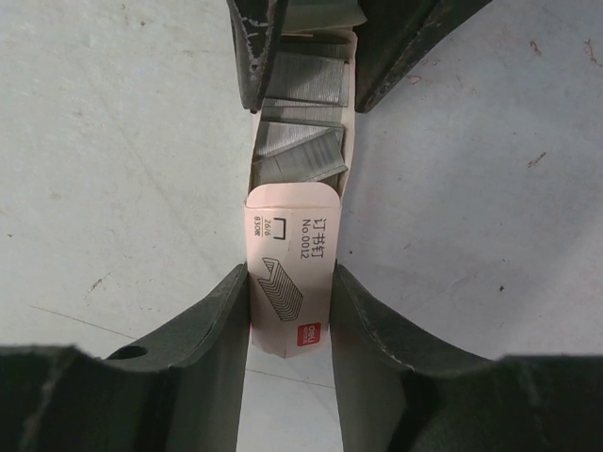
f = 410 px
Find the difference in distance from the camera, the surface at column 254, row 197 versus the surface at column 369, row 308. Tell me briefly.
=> Around 2.0 cm, I think.
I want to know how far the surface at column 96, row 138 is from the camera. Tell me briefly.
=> About 12.6 cm from the camera.
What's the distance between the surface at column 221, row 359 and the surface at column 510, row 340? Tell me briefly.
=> Around 14.5 cm.
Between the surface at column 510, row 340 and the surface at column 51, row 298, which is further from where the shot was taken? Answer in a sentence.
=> I'd go with the surface at column 510, row 340.
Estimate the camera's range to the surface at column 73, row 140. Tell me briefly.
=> Roughly 12.6 cm from the viewpoint.
